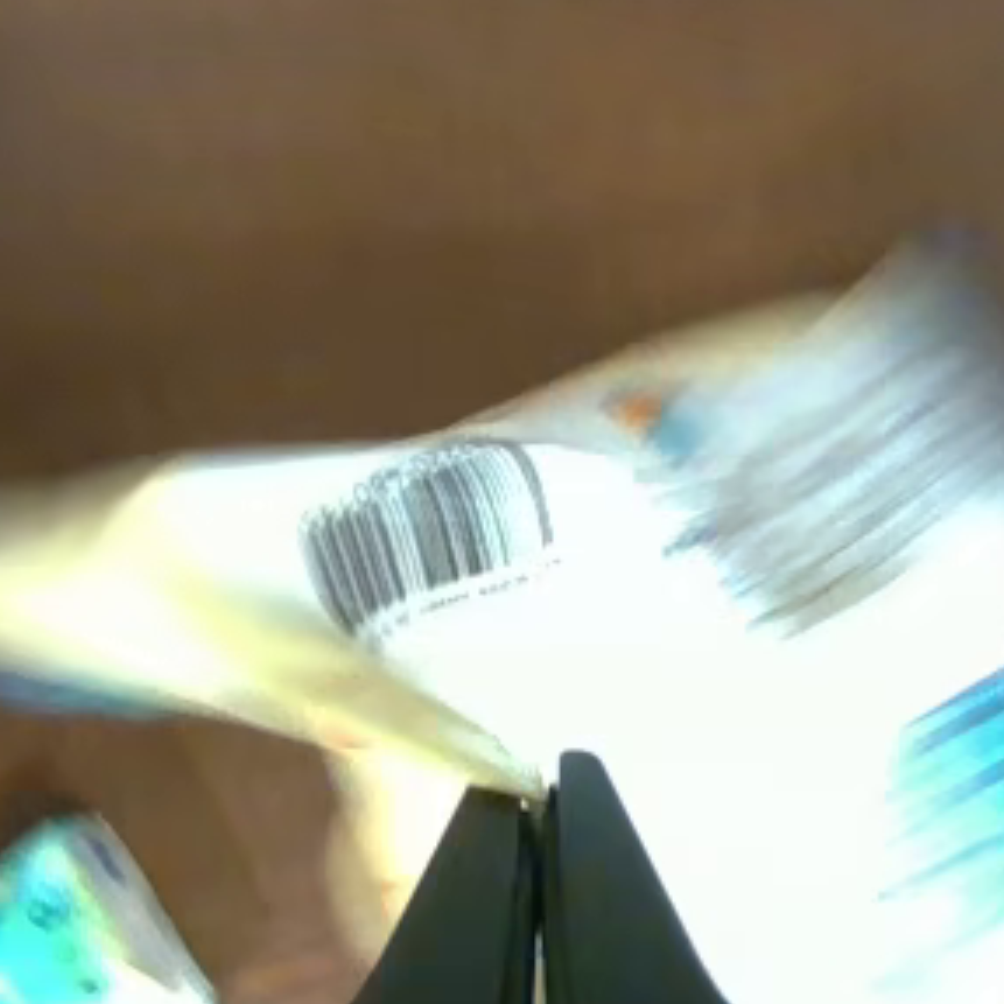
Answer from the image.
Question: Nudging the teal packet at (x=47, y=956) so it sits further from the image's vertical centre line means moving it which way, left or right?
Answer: Left

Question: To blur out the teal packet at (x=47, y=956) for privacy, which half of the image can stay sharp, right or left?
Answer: Right

